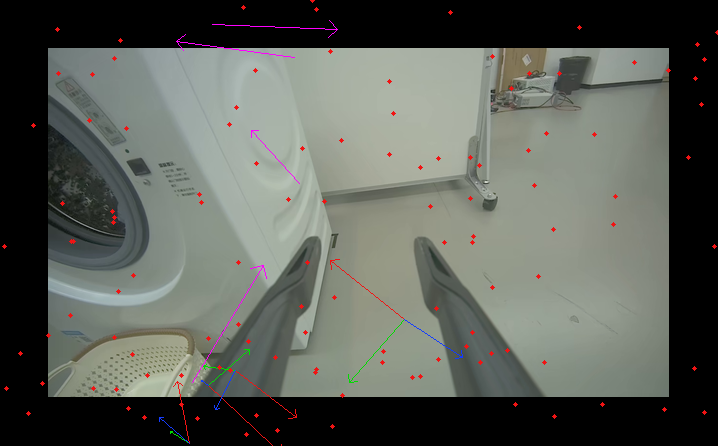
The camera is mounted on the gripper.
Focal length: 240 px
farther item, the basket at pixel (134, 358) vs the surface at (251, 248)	The basket at pixel (134, 358).
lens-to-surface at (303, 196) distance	66 centimetres.
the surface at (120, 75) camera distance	23 centimetres.
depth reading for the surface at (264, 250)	41 centimetres.
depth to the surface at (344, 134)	93 centimetres.
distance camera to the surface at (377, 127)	91 centimetres.
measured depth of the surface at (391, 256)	81 centimetres.
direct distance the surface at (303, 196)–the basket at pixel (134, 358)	57 centimetres.
